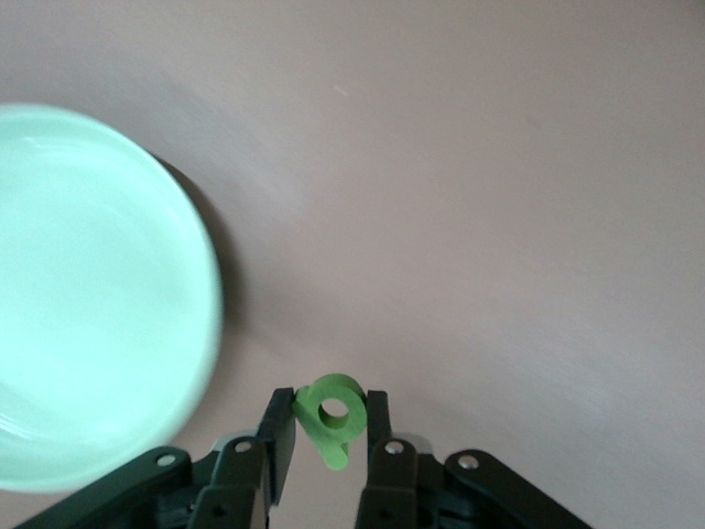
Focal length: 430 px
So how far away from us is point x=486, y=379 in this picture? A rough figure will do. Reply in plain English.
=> That's 0.24m.
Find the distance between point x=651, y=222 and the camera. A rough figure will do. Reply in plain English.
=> Point x=651, y=222 sits about 0.24m away.
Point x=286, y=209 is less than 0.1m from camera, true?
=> Nope
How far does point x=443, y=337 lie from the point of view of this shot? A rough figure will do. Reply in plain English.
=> Around 0.24m.
